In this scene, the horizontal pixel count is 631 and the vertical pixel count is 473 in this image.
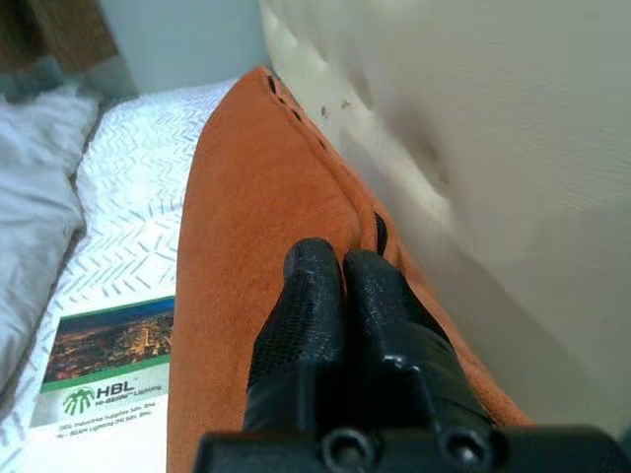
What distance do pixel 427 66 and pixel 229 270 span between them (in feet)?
0.771

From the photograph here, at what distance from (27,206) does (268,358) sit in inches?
26.24

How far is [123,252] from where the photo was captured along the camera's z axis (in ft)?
1.767

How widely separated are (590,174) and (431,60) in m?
0.152

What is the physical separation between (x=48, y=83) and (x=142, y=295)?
717mm

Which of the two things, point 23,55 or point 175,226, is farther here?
point 23,55

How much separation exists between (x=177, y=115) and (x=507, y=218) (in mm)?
791

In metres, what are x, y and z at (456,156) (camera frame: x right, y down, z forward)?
(0.100, -0.055, 0.283)

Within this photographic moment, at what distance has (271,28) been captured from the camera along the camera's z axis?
0.847 meters

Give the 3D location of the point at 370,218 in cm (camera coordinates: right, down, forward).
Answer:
(1.7, -0.5, 12.5)

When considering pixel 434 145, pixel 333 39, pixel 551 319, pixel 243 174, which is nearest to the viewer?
pixel 243 174

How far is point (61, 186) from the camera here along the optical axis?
2.046ft

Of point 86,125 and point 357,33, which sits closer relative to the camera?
point 357,33

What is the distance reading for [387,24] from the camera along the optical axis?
1.142ft

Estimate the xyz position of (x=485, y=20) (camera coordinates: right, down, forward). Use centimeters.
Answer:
(9.8, -12.4, 23.1)

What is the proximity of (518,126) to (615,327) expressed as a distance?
0.384 ft

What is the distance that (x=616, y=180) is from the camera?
0.177 m

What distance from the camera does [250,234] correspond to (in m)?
0.150

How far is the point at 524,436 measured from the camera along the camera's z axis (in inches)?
2.14

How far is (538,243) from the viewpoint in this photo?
0.225m

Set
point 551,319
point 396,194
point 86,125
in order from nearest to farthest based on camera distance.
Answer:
point 551,319
point 396,194
point 86,125

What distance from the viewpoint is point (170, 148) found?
2.514 feet

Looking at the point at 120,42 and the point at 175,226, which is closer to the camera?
the point at 175,226
